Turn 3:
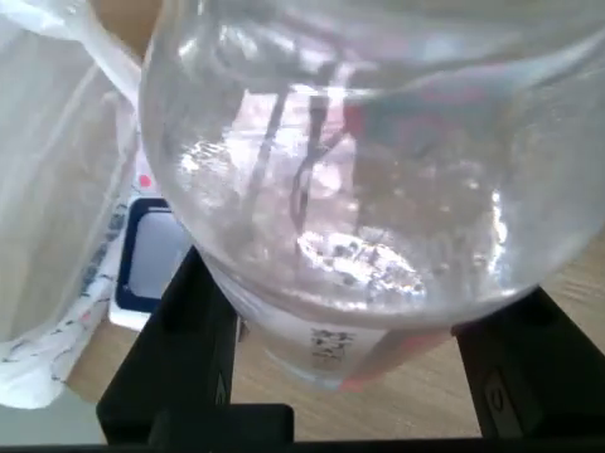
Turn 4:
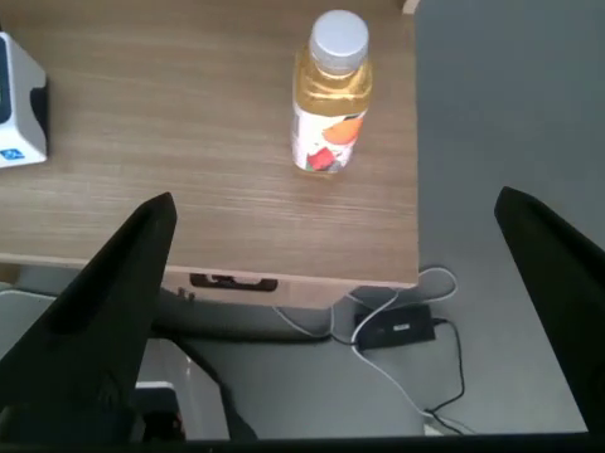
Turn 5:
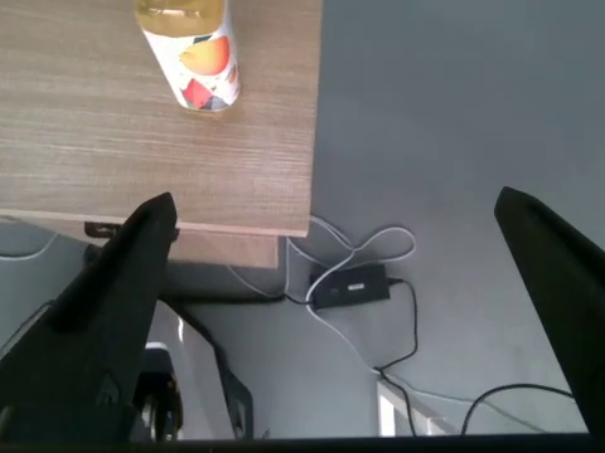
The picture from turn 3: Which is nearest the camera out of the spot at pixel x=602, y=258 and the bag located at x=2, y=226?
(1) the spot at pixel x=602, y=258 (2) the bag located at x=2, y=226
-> (1) the spot at pixel x=602, y=258
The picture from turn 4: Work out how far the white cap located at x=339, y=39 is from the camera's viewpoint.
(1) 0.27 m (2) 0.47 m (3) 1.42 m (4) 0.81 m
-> (1) 0.27 m
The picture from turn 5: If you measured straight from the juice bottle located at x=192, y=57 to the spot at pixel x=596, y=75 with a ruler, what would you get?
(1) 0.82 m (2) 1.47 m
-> (2) 1.47 m
